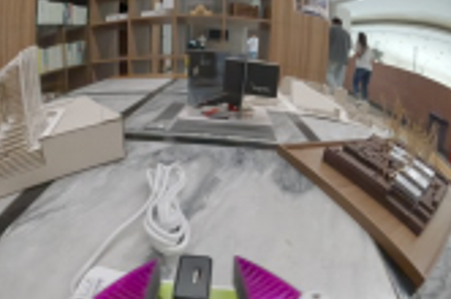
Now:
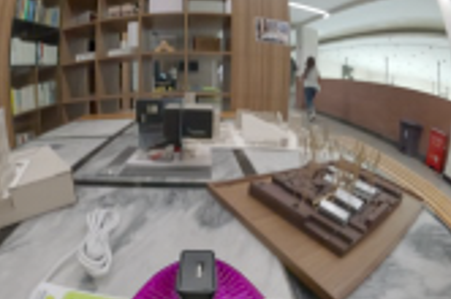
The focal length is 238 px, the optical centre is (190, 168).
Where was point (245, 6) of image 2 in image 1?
out of view
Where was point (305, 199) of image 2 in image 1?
[380, 172]
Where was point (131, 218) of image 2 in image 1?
[199, 178]
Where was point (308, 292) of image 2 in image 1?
[398, 270]
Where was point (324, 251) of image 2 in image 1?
[404, 228]
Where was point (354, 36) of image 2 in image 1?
[385, 22]
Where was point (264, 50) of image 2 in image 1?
[304, 21]
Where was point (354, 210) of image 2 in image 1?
[423, 189]
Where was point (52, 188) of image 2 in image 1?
[97, 139]
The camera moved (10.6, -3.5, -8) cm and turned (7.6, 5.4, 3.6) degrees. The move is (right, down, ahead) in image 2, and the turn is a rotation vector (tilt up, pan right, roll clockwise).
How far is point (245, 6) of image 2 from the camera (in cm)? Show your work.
Same point in image 1: out of view, so can't triangulate
Estimated depth ≈ 238.5 cm
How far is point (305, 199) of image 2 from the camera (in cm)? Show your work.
Same point in image 1: (380, 172)
Lens distortion: too large to triangulate
Estimated depth ≈ 49.5 cm
